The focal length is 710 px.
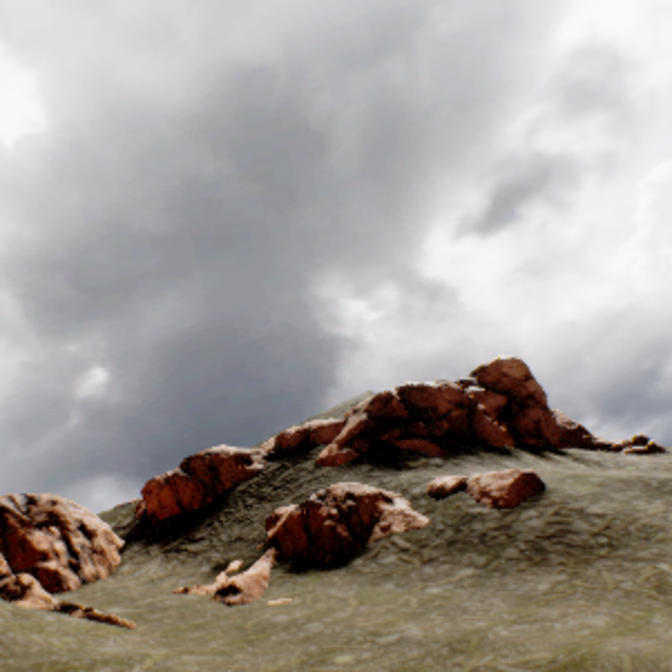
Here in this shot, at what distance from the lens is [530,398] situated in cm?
5127

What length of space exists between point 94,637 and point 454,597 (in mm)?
11798

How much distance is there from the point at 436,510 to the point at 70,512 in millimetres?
19360

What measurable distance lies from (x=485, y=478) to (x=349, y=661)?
14819 millimetres

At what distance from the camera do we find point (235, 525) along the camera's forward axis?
3754 cm

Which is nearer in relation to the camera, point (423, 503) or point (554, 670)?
point (554, 670)

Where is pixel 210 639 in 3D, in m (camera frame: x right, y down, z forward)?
(-4.10, 9.99, 22.07)

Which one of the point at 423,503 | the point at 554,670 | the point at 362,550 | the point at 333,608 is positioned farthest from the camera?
the point at 423,503

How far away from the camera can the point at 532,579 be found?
24.5 m

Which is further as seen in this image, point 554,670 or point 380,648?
point 380,648

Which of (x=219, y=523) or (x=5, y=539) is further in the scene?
(x=219, y=523)

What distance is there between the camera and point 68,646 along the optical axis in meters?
19.6

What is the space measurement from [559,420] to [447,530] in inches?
1060

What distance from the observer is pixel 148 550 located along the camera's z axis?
37.7 metres

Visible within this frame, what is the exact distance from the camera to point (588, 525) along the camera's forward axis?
1082 inches

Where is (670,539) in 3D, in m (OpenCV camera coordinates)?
(11.71, 7.45, 25.96)

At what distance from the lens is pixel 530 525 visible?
28.1 metres

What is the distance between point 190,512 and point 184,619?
17.0 m

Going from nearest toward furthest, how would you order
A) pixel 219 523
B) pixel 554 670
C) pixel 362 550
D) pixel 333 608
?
pixel 554 670 < pixel 333 608 < pixel 362 550 < pixel 219 523

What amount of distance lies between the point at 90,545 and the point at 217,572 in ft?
27.9

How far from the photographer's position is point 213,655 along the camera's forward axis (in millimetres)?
20098

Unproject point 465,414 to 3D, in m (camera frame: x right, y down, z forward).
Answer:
(7.41, 5.00, 42.70)

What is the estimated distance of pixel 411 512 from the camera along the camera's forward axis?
103 feet
